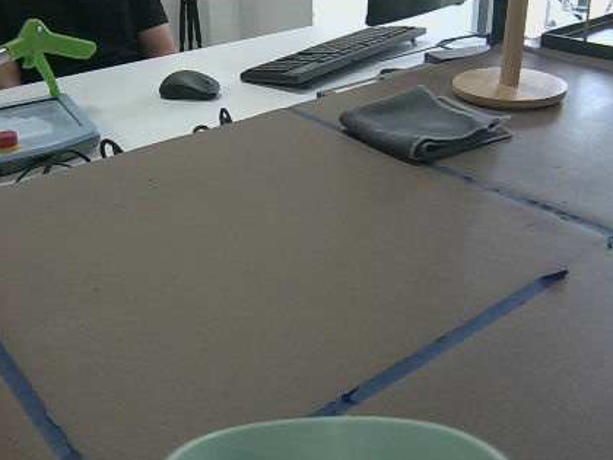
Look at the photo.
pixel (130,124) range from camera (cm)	105.7
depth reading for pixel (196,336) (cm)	40.4
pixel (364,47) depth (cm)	134.7
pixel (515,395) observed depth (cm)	35.7
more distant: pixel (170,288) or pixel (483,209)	pixel (483,209)
